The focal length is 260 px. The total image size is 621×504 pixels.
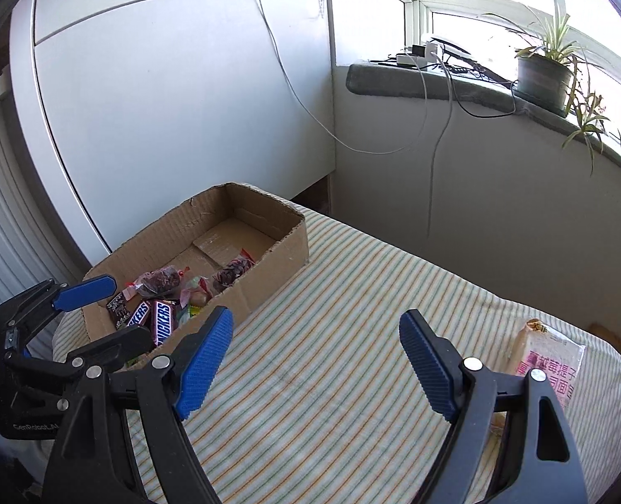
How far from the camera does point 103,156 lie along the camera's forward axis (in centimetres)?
25.9

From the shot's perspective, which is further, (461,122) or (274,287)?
(461,122)

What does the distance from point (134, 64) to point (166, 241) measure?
0.28 meters

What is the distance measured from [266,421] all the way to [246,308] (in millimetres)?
113

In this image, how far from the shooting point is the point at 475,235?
0.53 metres

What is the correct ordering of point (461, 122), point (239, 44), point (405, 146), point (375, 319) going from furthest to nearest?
1. point (405, 146)
2. point (461, 122)
3. point (239, 44)
4. point (375, 319)

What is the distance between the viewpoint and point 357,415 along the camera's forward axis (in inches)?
7.10

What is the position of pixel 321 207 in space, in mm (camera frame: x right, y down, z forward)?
(36, -149, 849)

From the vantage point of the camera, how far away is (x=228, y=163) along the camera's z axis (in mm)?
455

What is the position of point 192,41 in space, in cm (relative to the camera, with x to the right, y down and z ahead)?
(-19.0, -33.4, 26.9)

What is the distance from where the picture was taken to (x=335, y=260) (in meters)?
0.31

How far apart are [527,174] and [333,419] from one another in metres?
0.56

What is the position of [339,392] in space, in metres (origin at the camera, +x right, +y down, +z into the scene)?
(0.025, 0.122, 0.197)

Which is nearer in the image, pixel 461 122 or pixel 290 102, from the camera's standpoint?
pixel 461 122

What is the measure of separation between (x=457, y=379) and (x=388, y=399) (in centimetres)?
15.2

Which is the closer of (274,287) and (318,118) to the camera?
(274,287)

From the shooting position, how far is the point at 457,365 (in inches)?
2.76

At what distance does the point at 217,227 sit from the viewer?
1.187 feet

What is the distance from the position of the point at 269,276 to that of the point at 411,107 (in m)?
0.49

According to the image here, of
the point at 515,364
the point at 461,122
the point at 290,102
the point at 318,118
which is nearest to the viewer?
the point at 515,364

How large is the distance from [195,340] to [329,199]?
0.78m

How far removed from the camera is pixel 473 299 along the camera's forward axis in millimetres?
242

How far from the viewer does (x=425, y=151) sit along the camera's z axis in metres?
0.51
